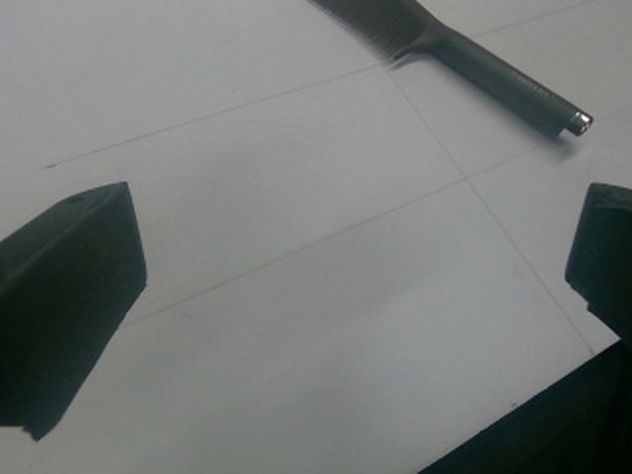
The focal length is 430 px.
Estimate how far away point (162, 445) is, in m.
0.161
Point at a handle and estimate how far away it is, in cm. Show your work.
Location: (544, 109)
Edges: (436, 40), (581, 133)
Apparent size = sqrt((581 - 436)^2 + (133 - 40)^2) = 172 px
Real size: about 10.2 cm
Depth = focal length * real size / apparent size = 430 * 10.2 / 172 = 25.5 cm
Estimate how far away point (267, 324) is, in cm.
18.6
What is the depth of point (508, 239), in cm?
22.0
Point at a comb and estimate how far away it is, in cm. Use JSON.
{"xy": [395, 24], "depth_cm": 27.6}
